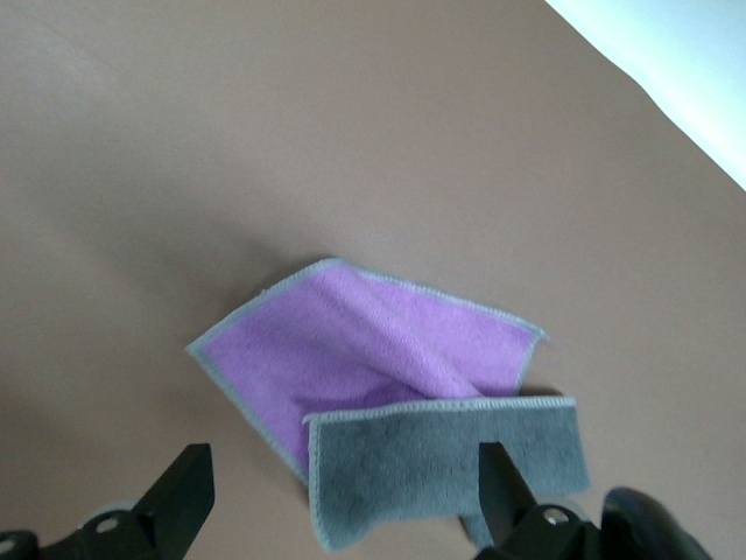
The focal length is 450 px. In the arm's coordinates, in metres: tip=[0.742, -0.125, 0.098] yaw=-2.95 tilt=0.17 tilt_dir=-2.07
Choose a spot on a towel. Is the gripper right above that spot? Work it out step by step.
Towel: at (385, 385)
Where the gripper would land: (338, 389)
Offset right in the image ~ 0.026 m
Offset up in the image ~ 0.002 m
Image right, in the arm's axes = (cos(yaw), sin(yaw)) = (cos(-2.95), sin(-2.95)) = (-0.982, -0.190)
Image up, in the arm's axes = (-sin(yaw), cos(yaw)) = (0.190, -0.982)
Move = offset right * image right + offset up * image up = 0.026 * (-0.982, -0.190) + 0.002 * (0.190, -0.982) = (-0.025, -0.007) m
Target = tip + move = (0.742, -0.125) + (-0.025, -0.007) = (0.717, -0.132) m
Distance to move = sqrt((-0.025)**2 + (-0.007)**2) = 0.026 m
Lined up (within 0.02 m)? 0.026 >= 0.02, so no
